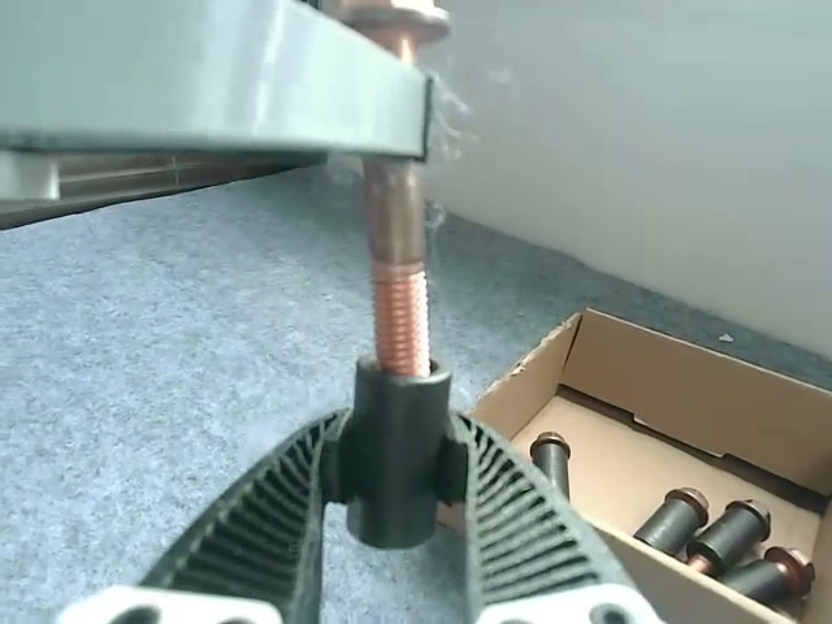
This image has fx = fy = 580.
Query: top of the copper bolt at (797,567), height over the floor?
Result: roughly 2.1cm
